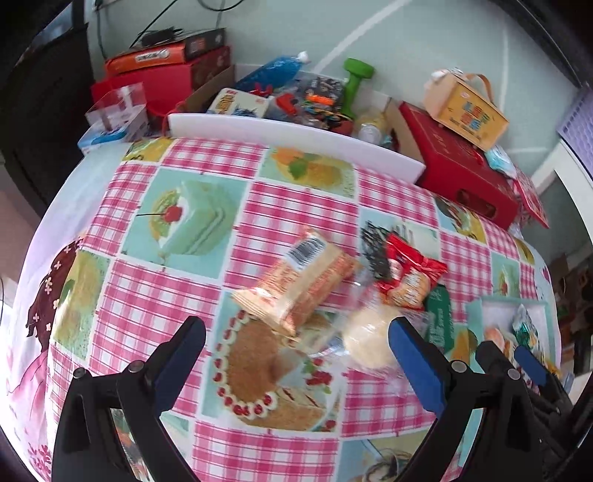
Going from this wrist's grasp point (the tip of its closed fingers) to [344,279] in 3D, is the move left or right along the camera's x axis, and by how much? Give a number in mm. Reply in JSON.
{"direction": "right", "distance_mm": 50}

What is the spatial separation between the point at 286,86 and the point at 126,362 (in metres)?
0.562

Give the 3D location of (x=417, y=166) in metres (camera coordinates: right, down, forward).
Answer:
(0.191, -0.138, 0.302)

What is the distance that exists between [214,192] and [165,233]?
0.070 m

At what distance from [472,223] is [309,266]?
0.308 m

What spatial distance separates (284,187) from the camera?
0.252 meters

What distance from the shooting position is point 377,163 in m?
0.306

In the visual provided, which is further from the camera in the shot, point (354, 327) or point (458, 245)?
point (458, 245)

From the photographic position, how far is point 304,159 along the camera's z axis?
27.6 cm

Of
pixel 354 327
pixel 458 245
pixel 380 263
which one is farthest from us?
pixel 458 245

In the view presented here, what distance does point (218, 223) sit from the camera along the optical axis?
0.225m

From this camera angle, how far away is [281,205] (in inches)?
9.58

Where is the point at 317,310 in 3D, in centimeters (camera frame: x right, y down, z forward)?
(2.0, 5.2, 20.8)

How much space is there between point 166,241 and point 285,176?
0.500 ft

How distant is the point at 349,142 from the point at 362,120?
13.8 cm

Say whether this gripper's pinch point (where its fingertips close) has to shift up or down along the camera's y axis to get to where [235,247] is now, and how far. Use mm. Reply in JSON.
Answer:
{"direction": "up", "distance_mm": 42}

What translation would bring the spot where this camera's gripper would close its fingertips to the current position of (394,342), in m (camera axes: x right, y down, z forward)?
(0.049, 0.008, -0.032)

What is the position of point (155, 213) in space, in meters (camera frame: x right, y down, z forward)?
(-0.154, -0.046, 0.214)

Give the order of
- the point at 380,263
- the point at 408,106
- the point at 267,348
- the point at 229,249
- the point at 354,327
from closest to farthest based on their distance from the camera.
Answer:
the point at 354,327 → the point at 267,348 → the point at 229,249 → the point at 380,263 → the point at 408,106

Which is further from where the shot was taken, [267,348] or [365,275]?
[365,275]

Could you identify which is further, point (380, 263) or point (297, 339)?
point (380, 263)

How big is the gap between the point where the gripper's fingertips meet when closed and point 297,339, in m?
0.074

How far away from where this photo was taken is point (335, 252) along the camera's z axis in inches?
7.91

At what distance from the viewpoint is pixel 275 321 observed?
172 mm

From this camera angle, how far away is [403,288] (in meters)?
0.184

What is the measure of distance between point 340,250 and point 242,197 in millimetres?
120

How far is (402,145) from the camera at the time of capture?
383 millimetres
